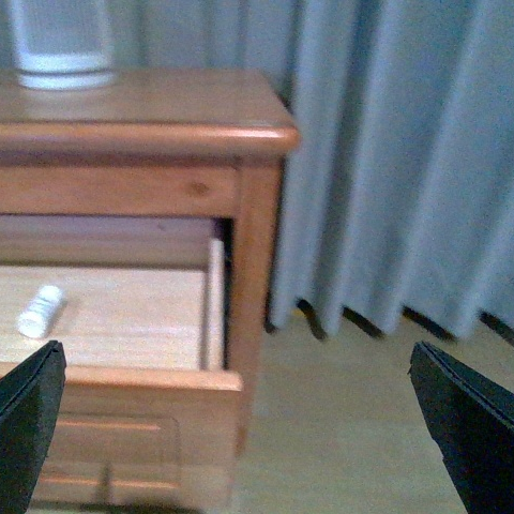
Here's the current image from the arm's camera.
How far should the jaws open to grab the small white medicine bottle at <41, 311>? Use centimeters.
Something like 3.5cm.
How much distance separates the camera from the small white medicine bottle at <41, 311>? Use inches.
17.5in from the camera.
